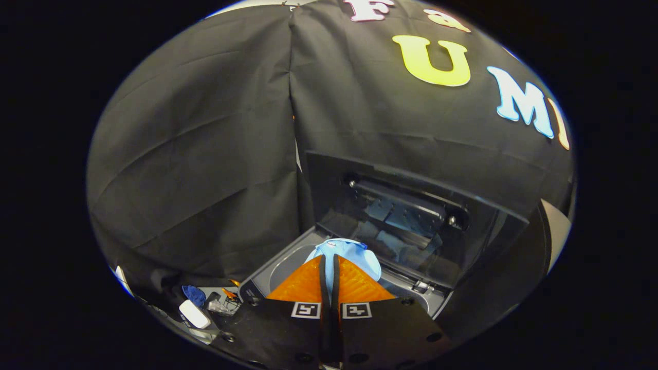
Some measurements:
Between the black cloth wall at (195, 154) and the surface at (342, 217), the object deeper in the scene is the black cloth wall at (195, 154).
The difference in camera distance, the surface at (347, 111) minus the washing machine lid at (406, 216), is 42.8 centimetres.
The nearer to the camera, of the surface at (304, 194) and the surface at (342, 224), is the surface at (342, 224).
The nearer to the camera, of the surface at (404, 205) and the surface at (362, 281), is the surface at (362, 281).
